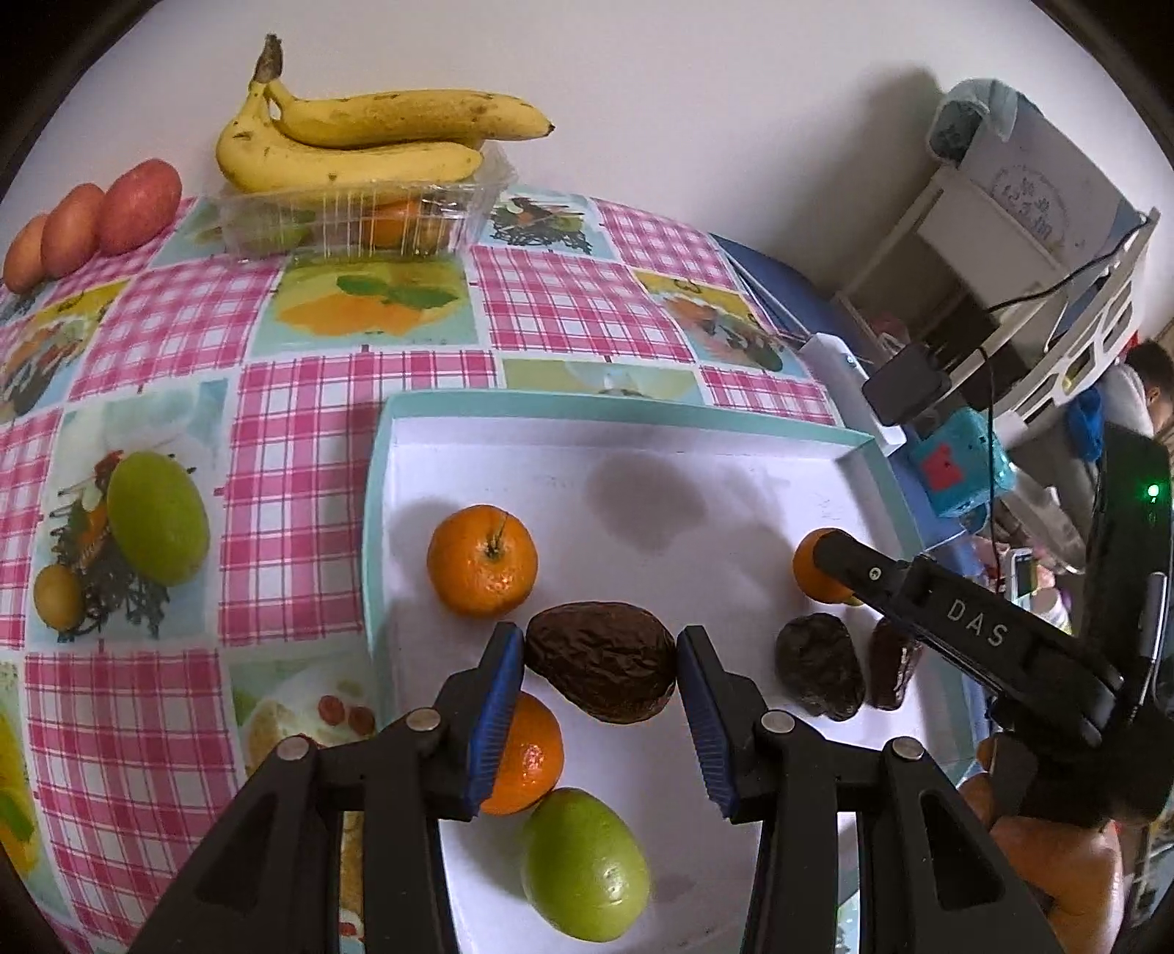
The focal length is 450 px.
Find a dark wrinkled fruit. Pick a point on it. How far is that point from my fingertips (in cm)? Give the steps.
Where the fingertips would meet: at (593, 633), depth ≈ 13.1 cm
Dark wrinkled fruit: at (609, 657), depth ≈ 11.3 cm
Forward = object depth − fingertip depth = 11.3 − 13.1 = -1.8 cm
Right of the fingertips ≈ 0.4 cm
Down from the fingertips ≈ 0.2 cm
Distance = √(forward² + right² + down²) = √((-1.8)² + 0.4² + 0.2²) = 1.9 cm
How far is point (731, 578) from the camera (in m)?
0.197
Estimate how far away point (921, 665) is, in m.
0.222
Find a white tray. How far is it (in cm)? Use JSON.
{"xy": [679, 511], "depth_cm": 20.3}
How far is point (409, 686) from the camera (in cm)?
13.0
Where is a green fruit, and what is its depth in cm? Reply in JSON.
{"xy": [585, 869], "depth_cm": 9.1}
